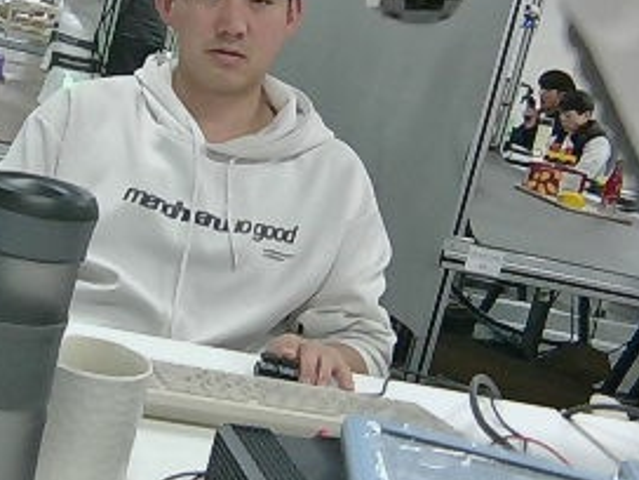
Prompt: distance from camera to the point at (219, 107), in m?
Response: Looks like 1.469 m.

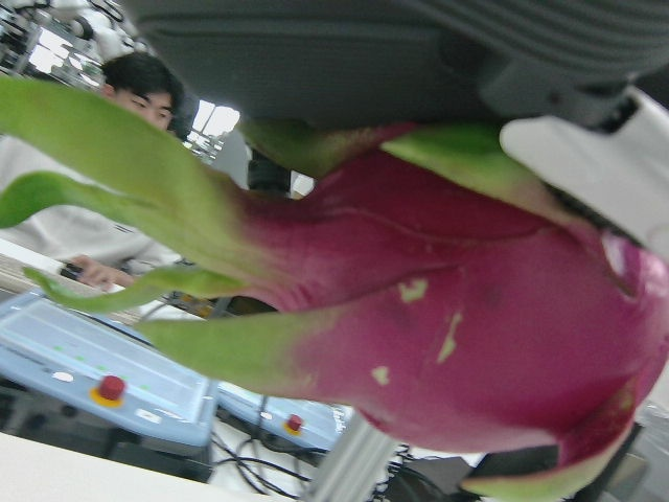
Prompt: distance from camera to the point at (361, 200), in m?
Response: Looks like 0.107 m.

